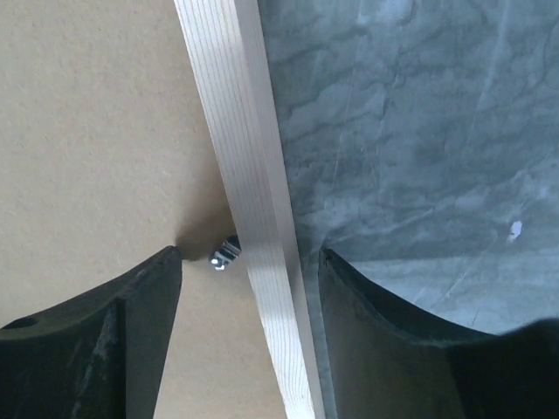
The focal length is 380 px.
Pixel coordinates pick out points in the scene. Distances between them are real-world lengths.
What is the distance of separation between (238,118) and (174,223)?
0.211 ft

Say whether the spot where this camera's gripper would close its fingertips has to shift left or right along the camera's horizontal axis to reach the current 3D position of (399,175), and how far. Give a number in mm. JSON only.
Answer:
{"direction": "right", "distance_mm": 52}

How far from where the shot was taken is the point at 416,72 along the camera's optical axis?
0.352ft

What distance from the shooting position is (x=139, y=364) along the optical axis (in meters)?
0.097

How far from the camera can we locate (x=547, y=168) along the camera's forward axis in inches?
4.60

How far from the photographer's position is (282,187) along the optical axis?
5.17 inches

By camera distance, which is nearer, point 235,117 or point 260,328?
point 235,117

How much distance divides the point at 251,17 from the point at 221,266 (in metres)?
0.098

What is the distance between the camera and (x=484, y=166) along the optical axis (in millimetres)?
120

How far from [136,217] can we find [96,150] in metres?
0.032

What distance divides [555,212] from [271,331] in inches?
4.35

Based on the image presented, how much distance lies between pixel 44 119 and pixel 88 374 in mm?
109

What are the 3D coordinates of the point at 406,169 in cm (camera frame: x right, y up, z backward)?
(4.1, 1.3, -12.5)

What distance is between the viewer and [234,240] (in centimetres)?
15.1

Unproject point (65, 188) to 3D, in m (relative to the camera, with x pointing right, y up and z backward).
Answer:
(-0.092, 0.009, -0.157)

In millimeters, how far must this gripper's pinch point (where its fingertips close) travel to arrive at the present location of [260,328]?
51

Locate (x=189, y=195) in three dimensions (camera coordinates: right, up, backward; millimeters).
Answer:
(-35, 5, -145)

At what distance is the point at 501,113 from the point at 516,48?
0.057 feet

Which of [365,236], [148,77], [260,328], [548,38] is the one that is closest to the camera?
[548,38]

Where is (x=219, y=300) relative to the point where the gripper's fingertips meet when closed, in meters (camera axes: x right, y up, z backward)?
(-0.016, -0.025, -0.028)

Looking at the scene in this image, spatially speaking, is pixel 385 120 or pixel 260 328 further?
pixel 260 328

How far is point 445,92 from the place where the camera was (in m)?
0.110

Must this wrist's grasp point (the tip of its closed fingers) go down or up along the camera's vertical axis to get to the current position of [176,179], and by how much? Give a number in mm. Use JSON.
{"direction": "up", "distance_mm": 29}

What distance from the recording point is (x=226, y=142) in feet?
0.377

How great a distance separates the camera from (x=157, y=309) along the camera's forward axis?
0.113 meters

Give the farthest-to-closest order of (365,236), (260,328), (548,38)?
1. (260,328)
2. (365,236)
3. (548,38)

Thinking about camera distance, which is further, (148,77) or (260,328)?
(260,328)
